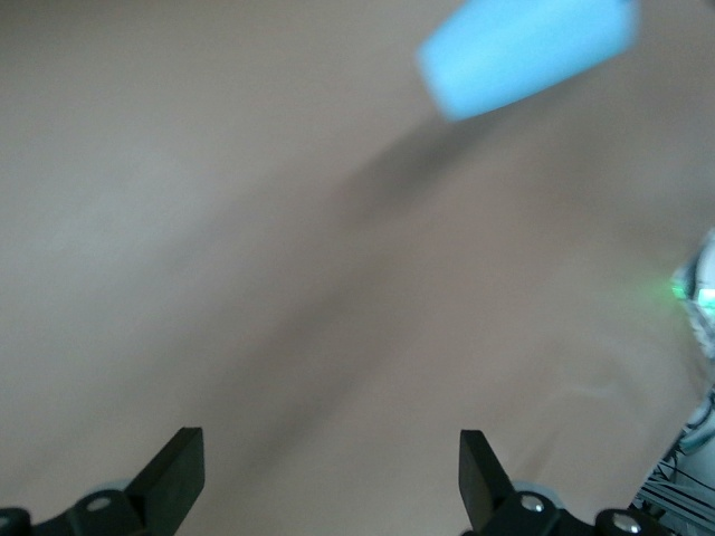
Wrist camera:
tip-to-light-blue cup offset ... 10.8 centimetres right, 20.6 centimetres up, 15.7 centimetres forward
